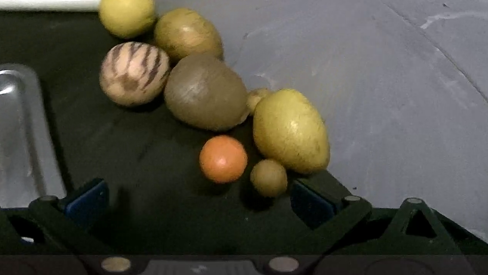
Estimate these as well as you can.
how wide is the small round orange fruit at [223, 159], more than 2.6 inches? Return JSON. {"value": false}
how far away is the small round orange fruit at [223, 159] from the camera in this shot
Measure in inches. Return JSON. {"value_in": 7.3}
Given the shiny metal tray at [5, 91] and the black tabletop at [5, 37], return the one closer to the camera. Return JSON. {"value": "shiny metal tray"}
